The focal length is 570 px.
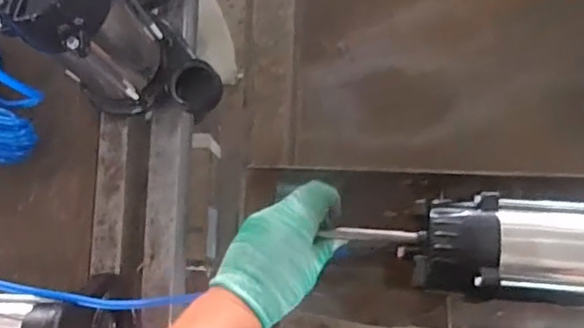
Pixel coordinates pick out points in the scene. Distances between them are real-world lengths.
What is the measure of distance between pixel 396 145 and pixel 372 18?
0.582 feet

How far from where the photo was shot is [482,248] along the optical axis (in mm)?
498

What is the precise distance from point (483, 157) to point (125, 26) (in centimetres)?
50.8

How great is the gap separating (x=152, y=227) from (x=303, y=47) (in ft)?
1.097

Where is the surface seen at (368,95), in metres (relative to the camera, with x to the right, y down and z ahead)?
(0.104, -0.094, 0.812)

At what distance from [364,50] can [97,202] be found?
0.418m

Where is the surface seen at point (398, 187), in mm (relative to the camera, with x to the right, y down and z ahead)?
(107, 25, 594)

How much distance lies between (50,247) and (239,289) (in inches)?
11.46

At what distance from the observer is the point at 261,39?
65.2 cm

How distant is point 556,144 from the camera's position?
78.7 cm

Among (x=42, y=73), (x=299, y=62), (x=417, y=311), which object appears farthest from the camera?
(x=299, y=62)

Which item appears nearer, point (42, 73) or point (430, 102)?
point (42, 73)

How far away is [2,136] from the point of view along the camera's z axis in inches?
23.79

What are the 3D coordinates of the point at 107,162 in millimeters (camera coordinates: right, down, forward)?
(-214, -2, 636)

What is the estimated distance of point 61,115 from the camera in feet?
2.126

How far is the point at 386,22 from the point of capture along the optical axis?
0.803 meters

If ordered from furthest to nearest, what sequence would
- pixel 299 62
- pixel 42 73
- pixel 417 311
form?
pixel 299 62
pixel 42 73
pixel 417 311

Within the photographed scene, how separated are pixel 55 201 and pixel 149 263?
14.4cm

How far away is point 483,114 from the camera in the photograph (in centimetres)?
81.1

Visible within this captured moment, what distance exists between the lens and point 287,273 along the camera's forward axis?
1.577ft

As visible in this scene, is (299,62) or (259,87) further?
(299,62)

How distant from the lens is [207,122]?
4.783ft
